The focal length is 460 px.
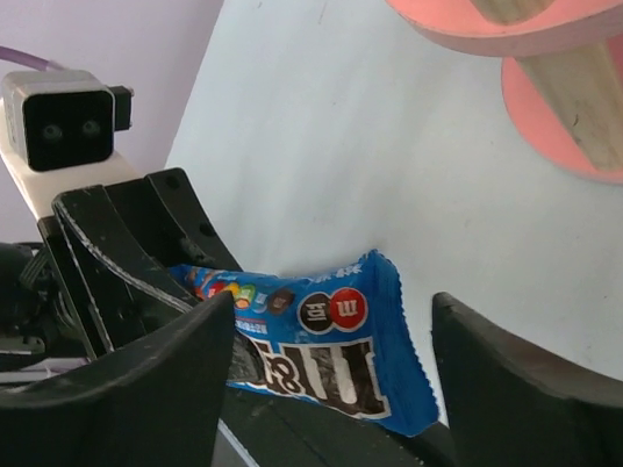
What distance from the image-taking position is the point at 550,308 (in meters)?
0.295

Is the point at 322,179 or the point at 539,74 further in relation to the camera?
the point at 322,179

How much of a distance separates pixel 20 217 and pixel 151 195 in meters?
0.546

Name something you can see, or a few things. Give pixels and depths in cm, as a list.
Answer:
- wooden post [592, 102]: 19.4 cm

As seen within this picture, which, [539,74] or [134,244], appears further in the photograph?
[134,244]

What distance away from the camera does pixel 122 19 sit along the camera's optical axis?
0.673 m

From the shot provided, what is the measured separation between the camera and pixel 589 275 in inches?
11.10

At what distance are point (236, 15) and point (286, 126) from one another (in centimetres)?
24.5

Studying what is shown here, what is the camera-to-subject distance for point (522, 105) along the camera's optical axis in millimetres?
309

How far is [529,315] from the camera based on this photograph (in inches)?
11.93

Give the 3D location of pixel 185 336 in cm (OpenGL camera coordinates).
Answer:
(-2.9, -2.4, -10.5)

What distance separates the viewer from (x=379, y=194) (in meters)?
0.418

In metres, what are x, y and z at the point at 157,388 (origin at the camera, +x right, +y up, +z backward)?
(-0.030, -0.030, -0.089)

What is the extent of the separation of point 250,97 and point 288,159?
134mm

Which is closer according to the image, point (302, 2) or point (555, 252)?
point (555, 252)

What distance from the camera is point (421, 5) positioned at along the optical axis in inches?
7.02

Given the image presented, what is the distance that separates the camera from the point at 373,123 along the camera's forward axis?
440 mm

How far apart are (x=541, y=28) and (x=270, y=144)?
429 mm
